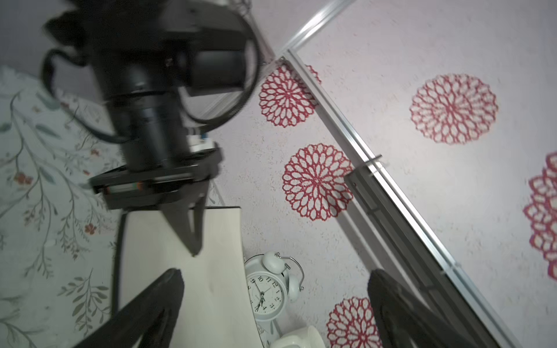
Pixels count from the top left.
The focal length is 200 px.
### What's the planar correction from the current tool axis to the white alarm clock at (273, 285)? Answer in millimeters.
Go 8 mm to the left and 297 mm down.

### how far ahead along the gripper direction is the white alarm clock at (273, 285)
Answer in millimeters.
That'd be 204 mm.

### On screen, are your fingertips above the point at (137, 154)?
No.

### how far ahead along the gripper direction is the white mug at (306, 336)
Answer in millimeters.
That'd be 163 mm.

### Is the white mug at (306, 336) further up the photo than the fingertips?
No.

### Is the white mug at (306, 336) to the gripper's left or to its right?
Right, as far as I can tell.

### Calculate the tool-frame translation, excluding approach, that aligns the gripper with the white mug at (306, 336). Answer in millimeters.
To center the white mug at (306, 336) on the tool axis, the gripper moves 63 mm to the right and 394 mm down.

